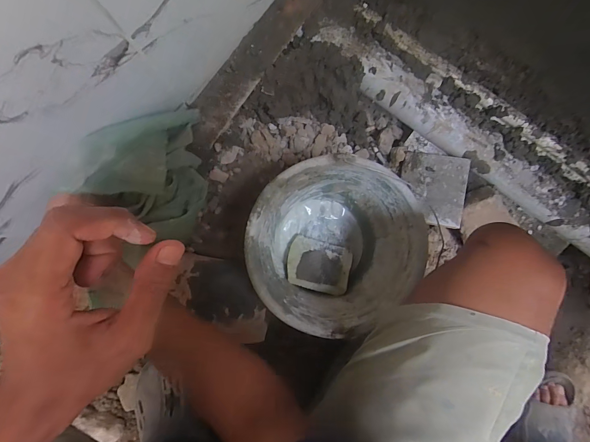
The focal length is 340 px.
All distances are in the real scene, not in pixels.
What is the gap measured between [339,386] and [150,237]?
0.323 meters

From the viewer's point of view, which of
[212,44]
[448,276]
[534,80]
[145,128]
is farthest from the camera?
[534,80]

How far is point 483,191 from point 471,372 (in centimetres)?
41.7

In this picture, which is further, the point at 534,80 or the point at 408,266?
the point at 534,80

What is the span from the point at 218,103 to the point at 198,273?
0.289 meters

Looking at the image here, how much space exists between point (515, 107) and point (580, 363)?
546 millimetres

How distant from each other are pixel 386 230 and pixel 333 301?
14.6cm

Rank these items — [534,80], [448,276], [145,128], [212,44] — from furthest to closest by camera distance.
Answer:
[534,80]
[212,44]
[145,128]
[448,276]

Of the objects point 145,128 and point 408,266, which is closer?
point 145,128

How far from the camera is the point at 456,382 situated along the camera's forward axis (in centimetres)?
31.4

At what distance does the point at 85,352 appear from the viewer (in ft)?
0.634

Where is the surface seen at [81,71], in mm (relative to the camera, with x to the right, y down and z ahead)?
(-198, -139, 321)

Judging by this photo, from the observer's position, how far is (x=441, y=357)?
32.4cm

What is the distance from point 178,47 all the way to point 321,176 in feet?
0.827

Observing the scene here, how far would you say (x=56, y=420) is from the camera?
210 mm

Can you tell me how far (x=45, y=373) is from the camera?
189mm

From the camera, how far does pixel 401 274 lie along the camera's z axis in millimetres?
511

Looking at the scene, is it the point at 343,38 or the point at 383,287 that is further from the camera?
the point at 343,38

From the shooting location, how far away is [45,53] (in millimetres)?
278

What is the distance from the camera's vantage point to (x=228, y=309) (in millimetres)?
569

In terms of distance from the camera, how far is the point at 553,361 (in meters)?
0.686

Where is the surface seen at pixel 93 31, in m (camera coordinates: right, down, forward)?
(-0.175, -0.165, 0.301)

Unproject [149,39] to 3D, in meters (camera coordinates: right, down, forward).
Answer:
(-0.158, -0.197, 0.372)
